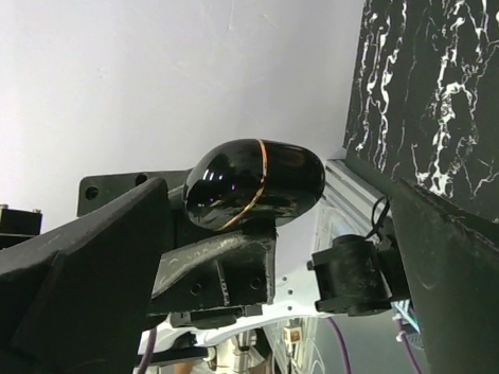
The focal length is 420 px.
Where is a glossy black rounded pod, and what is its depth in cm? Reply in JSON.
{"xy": [250, 178], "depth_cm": 12.7}
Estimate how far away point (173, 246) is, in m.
0.22
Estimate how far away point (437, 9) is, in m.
0.53
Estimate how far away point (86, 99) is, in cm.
64.2
